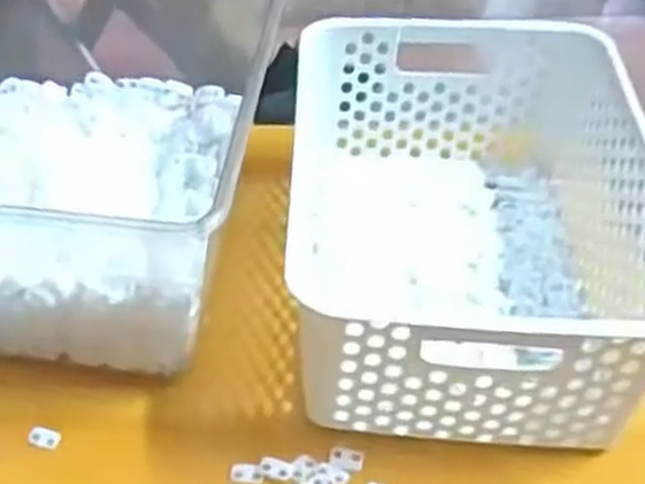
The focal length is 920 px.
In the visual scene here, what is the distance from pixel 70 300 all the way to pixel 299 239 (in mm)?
201

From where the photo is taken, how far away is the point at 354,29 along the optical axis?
67.9 cm

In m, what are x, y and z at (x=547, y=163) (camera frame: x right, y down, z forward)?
(0.162, -0.056, 0.724)

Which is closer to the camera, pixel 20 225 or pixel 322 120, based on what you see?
pixel 20 225

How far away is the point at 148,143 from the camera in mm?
685

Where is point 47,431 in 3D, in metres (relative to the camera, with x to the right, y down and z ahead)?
(-0.158, 0.109, 0.508)

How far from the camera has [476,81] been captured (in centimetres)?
70.6

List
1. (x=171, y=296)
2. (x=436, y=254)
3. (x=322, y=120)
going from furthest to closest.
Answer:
(x=322, y=120) > (x=436, y=254) > (x=171, y=296)

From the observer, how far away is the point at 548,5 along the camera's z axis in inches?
85.55

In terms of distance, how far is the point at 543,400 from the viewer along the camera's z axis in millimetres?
495

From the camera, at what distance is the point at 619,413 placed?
0.51 meters

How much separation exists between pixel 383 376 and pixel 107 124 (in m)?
0.32

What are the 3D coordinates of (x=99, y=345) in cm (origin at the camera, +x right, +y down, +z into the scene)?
(-13.0, 6.0, 52.4)

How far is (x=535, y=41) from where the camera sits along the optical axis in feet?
2.25

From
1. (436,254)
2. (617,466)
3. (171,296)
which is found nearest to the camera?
(171,296)

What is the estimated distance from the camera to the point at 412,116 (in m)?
0.72

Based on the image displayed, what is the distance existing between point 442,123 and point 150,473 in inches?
14.21

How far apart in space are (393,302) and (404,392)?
93 millimetres

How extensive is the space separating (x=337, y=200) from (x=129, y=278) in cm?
24.0

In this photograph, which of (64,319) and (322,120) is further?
(322,120)

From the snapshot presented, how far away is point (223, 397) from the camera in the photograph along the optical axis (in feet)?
1.80

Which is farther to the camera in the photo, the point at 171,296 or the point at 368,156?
the point at 368,156

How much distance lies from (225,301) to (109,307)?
0.12m
